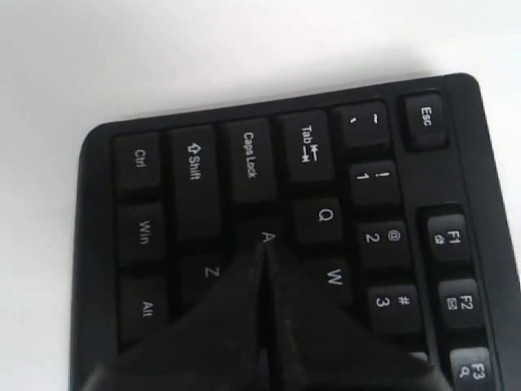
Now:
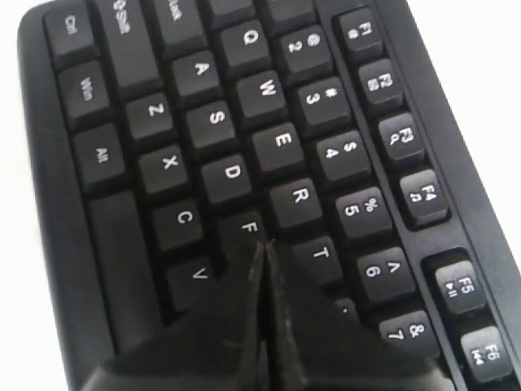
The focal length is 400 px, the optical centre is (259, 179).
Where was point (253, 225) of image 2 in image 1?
out of view
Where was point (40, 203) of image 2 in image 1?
[72, 344]
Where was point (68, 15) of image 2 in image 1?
[139, 148]
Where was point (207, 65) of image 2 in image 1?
[275, 237]
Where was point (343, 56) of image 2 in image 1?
[426, 261]
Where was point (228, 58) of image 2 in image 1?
[299, 234]
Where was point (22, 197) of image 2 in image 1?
[54, 321]
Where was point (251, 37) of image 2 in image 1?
[327, 216]
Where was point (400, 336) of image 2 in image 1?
out of view
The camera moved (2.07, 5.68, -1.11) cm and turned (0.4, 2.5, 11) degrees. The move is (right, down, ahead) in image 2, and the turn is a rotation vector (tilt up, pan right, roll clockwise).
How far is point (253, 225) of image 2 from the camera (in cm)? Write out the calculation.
In image 1: out of view, so can't triangulate
Depth ≈ 12.6 cm
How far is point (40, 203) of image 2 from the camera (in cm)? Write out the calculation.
In image 1: (72, 344)
Lens distortion: small
Corrected for the turn = (72, 344) rotated by (-0.4, -2.5, -11) degrees = (86, 386)
Shift in y = 386 − 203 = 183 px
Pixels from centre = 386 − 179 = 207 px
Depth = (focal length × move down − pixels from centre × move ahead) ÷ shift = (400 × 5.68 − 207 × (-1.11)) ÷ 183 = (2272 − (-229.77)) ÷ 183 = 2501.77 ÷ 183 = 13.7 cm
